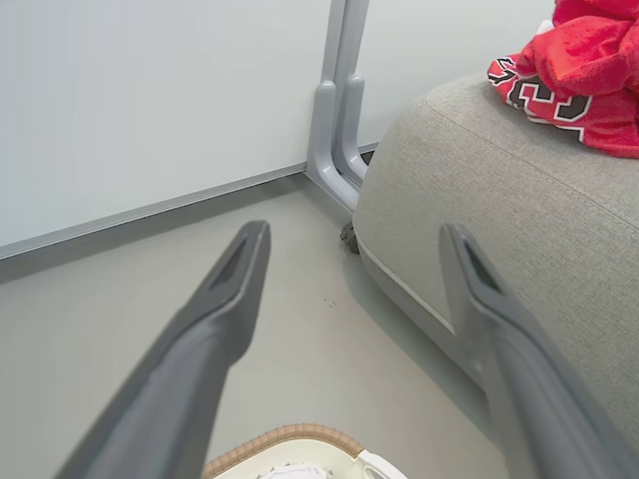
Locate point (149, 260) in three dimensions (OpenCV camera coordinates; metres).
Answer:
(-0.270, 0.033, 0.683)

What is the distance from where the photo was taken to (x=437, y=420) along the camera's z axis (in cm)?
53.9

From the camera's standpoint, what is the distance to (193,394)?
0.226 feet

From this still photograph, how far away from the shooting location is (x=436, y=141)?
468mm

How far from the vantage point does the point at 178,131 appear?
62.6cm

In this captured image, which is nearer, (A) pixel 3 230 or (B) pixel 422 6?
(A) pixel 3 230

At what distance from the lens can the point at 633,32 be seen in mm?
326

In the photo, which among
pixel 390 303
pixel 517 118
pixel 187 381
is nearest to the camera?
pixel 187 381

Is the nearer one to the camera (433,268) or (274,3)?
(433,268)

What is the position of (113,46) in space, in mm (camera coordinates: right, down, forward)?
(-248, -234, 510)

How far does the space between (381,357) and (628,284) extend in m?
0.345

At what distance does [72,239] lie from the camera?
0.693m

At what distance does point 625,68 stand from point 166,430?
42.4cm

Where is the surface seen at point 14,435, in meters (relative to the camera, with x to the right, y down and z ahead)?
(-0.337, 0.217, 0.461)

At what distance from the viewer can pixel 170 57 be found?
1.828ft

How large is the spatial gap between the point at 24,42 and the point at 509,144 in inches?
20.94

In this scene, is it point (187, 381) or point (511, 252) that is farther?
point (511, 252)

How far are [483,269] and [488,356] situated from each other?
20 mm

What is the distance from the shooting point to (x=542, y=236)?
386 mm

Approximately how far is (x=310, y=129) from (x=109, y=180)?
0.350 m

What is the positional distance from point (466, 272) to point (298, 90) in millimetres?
675

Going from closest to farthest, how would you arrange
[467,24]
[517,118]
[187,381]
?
[187,381]
[517,118]
[467,24]

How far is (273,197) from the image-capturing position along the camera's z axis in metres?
0.858
